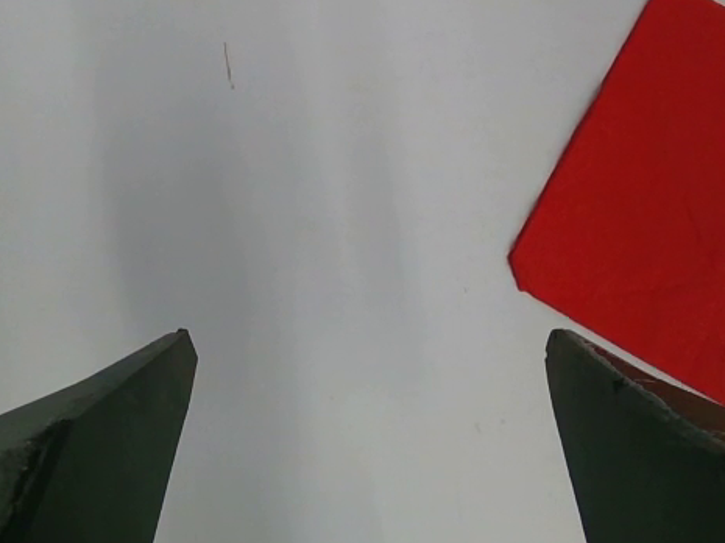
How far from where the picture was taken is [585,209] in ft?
1.138

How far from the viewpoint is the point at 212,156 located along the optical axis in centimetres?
33.5

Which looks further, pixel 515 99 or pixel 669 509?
pixel 515 99

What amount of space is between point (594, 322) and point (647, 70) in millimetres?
148

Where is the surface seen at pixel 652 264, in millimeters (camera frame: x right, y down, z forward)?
(169, -4, 350)

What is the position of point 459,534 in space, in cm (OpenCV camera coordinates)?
(5.6, 15.2, 35.1)

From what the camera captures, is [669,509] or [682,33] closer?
[669,509]

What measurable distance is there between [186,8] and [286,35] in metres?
0.055

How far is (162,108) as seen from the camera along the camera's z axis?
1.089 feet

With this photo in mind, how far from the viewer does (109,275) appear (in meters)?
0.333

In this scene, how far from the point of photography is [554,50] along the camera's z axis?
1.131 ft

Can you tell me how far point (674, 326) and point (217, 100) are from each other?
0.955ft

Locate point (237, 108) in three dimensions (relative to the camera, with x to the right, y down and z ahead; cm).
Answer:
(-6.8, -8.9, 33.5)

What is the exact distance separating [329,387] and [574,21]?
0.251m

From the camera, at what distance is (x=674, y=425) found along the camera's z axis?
0.087 metres

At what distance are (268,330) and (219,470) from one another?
83mm

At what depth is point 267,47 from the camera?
1.098 feet

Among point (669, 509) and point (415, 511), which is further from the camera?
point (415, 511)

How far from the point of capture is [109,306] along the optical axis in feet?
1.094

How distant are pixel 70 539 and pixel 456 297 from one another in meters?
0.274

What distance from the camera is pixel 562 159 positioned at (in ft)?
1.136
